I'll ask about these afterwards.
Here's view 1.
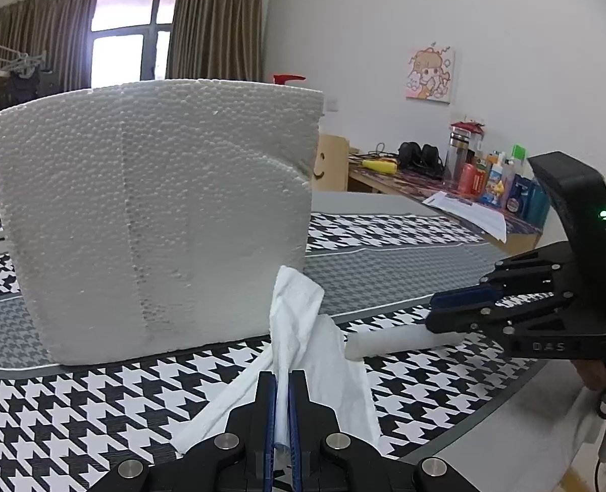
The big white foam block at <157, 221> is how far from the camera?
0.142 meters
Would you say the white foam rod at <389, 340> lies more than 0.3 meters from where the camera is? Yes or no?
No
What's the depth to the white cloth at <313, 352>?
0.141 meters
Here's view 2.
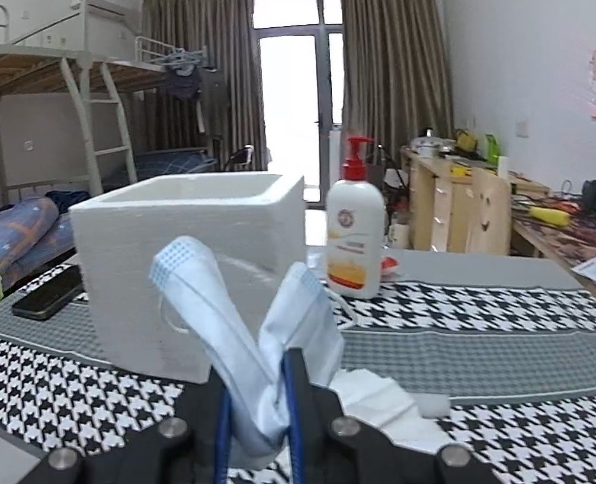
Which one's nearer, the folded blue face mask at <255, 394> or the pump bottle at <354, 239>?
The folded blue face mask
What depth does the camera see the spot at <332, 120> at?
3.703 meters
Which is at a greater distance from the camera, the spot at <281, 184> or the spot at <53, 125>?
The spot at <53, 125>
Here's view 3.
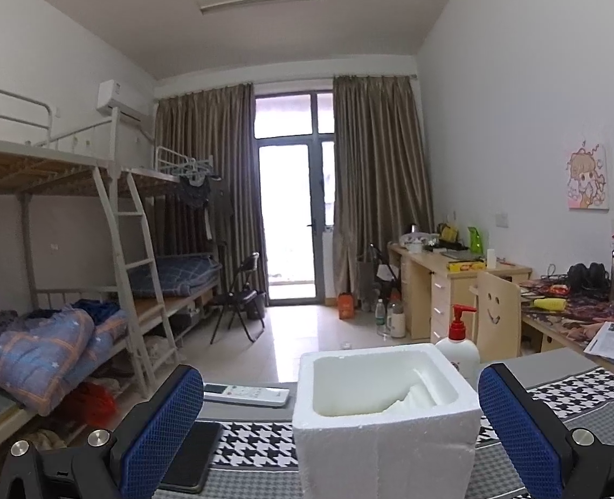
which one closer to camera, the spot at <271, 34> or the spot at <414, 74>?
The spot at <271, 34>
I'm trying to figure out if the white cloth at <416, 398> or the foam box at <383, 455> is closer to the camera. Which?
The foam box
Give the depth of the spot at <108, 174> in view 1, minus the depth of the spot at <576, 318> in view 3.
-0.660 meters
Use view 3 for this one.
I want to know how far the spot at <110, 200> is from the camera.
1.704 meters
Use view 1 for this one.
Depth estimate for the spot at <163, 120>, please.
0.124 meters
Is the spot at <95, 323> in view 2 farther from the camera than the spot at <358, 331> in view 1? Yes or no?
Yes
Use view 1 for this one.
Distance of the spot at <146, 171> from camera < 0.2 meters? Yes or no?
Yes
